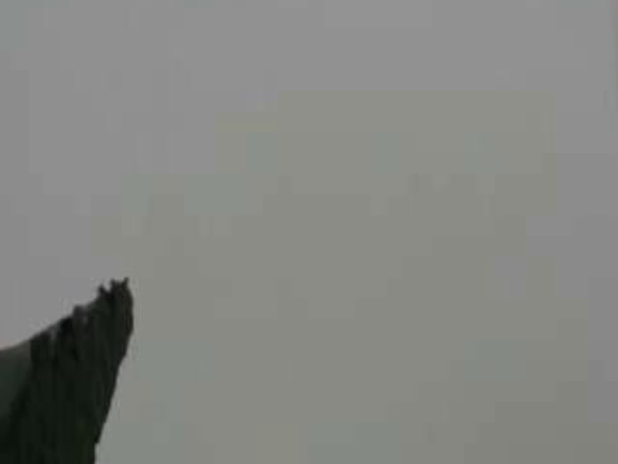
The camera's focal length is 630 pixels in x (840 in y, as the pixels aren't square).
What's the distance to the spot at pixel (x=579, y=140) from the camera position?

90.2 centimetres

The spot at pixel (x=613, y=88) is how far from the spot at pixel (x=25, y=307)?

85.6 centimetres

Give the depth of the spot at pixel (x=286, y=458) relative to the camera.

82.6 centimetres

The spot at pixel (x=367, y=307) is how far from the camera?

86.1 centimetres

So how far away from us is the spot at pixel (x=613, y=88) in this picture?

91.5 centimetres

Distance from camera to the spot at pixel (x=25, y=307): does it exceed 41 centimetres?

Yes

